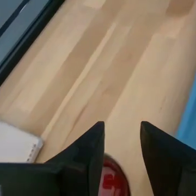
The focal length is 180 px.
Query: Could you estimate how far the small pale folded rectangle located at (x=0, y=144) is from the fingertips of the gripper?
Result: 300 millimeters.
